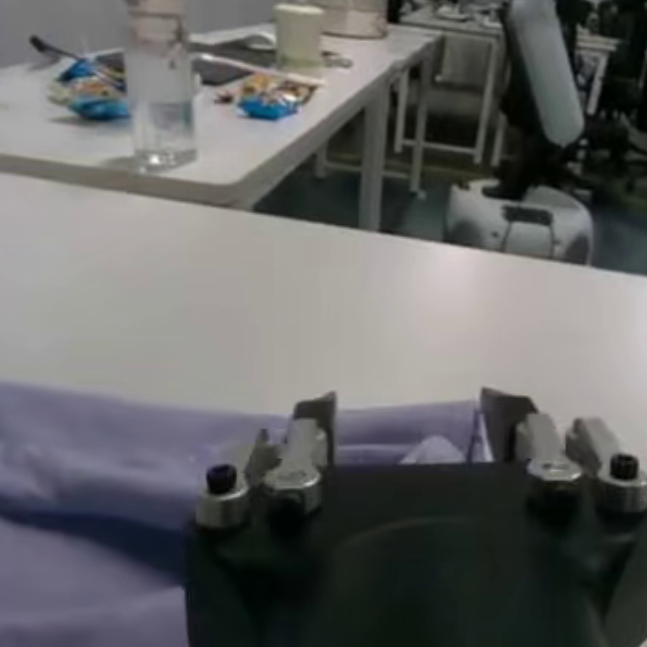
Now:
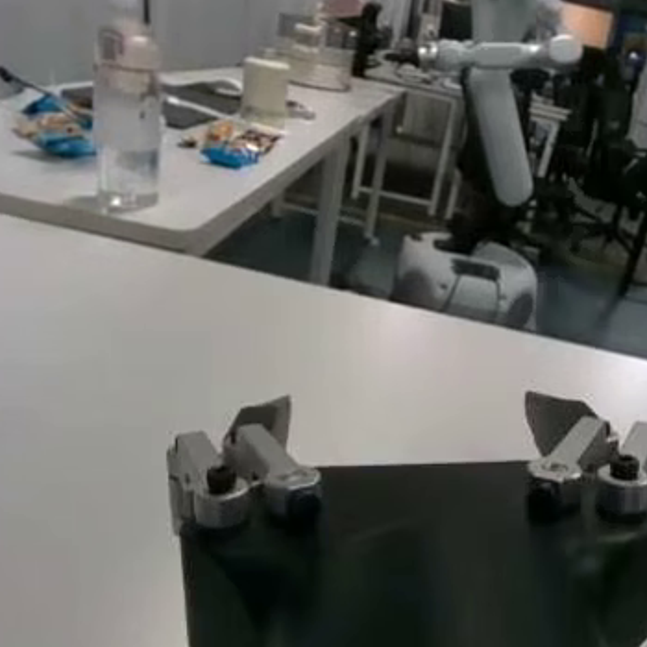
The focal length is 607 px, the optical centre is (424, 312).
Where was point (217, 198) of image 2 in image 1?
[257, 150]
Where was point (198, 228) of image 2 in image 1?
[239, 181]
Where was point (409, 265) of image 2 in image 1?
[458, 215]
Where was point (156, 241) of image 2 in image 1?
[196, 197]
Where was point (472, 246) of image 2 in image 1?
[522, 192]
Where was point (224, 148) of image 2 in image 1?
[261, 100]
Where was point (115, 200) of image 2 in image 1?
[153, 158]
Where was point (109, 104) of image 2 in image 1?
[138, 56]
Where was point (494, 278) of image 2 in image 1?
[547, 222]
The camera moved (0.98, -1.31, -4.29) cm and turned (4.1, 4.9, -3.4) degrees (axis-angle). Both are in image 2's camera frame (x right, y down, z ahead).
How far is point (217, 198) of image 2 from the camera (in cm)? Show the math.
In image 1: (257, 150)
Lens distortion: small
Corrected for the turn = (257, 150) rotated by (-4.1, -4.9, 3.4) degrees = (212, 181)
Shift in y = 181 - 198 = -17 px
Pixels from centre = 181 - 312 = -131 px
Depth = (focal length * move down - pixels from centre * move ahead) / shift = (607 * (-1.31) - (-131) * (-4.29)) / (-17) = (-795.17 - 561.99) / (-17) = -1357.16 / (-17) = 79.8 cm
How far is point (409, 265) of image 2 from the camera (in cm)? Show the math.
In image 1: (458, 215)
Lens distortion: small
Corrected for the turn = (458, 215) rotated by (-4.1, -4.9, 3.4) degrees = (410, 260)
Shift in y = 260 - 265 = -5 px, too small to triangulate
Depth ~ 226.3 cm
